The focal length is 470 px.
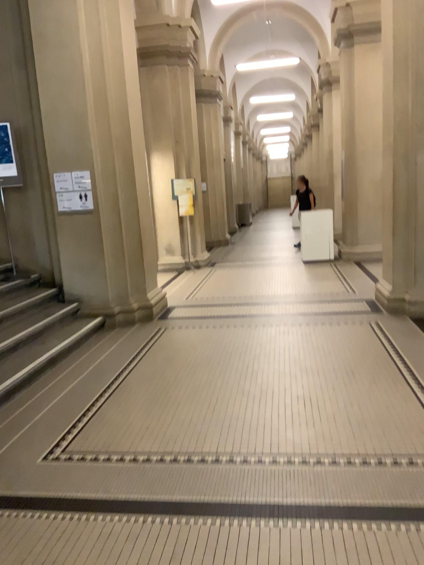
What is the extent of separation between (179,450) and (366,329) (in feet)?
9.02

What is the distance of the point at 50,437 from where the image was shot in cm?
304

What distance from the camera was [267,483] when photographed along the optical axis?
2.41 metres

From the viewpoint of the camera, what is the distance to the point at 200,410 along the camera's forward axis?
328 centimetres

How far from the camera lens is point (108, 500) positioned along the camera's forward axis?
2344 millimetres

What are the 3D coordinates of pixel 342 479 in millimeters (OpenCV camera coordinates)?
(655, 1004, 2400)

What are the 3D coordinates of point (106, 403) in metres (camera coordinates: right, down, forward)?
(-0.78, 0.90, 3.47)

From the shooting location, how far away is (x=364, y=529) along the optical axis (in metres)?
2.05

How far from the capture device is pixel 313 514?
2166 mm

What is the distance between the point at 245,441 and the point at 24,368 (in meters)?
2.12

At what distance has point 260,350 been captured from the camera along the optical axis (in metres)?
4.39

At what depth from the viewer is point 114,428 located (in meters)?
3.10

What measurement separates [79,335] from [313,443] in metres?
2.92

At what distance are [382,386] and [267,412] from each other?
92cm

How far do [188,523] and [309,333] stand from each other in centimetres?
293

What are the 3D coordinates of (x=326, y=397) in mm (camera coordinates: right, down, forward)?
(802, 820, 3336)

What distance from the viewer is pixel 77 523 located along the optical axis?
2.20 metres
